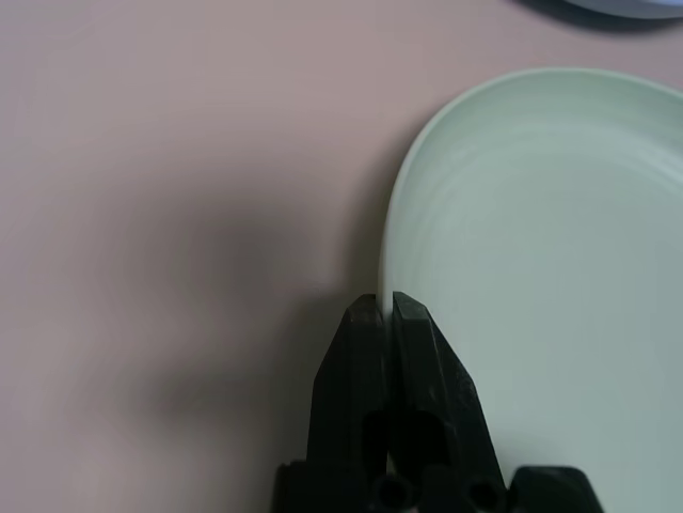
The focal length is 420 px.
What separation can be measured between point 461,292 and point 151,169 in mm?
113

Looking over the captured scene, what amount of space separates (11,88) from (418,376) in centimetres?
16.6

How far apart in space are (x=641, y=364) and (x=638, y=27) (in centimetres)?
15.6

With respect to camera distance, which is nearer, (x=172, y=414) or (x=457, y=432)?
(x=457, y=432)

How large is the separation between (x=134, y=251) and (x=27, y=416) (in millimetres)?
57

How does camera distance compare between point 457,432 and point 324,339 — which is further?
point 324,339

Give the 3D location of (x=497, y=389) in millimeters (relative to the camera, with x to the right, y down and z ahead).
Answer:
(48, 40, 129)

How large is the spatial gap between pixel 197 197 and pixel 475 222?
9.6 cm

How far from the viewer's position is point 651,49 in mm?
189

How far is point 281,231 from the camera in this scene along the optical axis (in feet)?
0.479

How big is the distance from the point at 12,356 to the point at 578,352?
17.9cm

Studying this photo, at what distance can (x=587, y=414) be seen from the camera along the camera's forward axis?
0.132 meters

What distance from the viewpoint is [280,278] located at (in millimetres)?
142

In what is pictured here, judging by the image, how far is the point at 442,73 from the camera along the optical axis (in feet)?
0.553

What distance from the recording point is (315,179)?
152mm

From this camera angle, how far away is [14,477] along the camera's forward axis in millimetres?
120

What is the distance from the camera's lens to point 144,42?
153 millimetres

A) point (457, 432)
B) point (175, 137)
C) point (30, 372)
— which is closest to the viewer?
point (457, 432)

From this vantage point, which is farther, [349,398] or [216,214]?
[216,214]

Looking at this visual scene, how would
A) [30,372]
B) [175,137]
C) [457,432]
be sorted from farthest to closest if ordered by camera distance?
[175,137]
[30,372]
[457,432]

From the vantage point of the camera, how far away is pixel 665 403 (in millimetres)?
137

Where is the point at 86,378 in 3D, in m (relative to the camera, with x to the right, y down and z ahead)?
(-0.079, 0.036, 0.128)

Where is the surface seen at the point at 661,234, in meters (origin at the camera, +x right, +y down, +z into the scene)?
(0.118, -0.010, 0.154)
